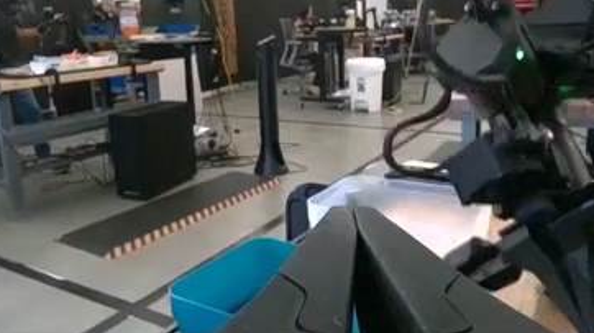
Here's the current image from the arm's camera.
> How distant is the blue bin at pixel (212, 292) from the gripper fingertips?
around 367 mm
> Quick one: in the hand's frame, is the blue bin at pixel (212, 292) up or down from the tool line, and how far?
218 mm down
